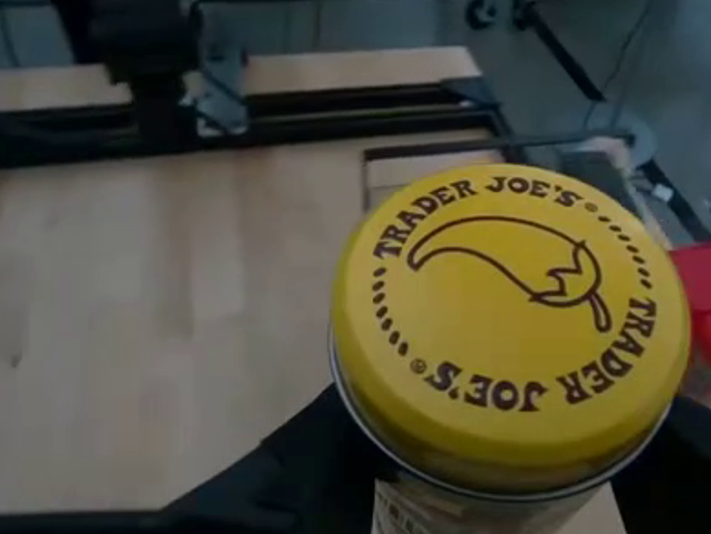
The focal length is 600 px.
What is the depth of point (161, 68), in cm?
55.8
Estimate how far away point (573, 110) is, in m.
2.183
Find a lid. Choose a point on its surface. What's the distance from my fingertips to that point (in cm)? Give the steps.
Where the fingertips would meet: pixel (494, 392), depth ≈ 10.9 cm
Lid: pixel (510, 306), depth ≈ 7.5 cm
Ahead = object depth - fingertip depth = 7.5 - 10.9 = -3.4 cm
Right of the fingertips ≈ -0.1 cm
Down from the fingertips ≈ -1.7 cm
Straight-line distance = √(ahead² + right² + down²) = √((-3.4)² + (-0.1)² + (-1.7)²) = 3.8 cm
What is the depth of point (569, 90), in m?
2.265
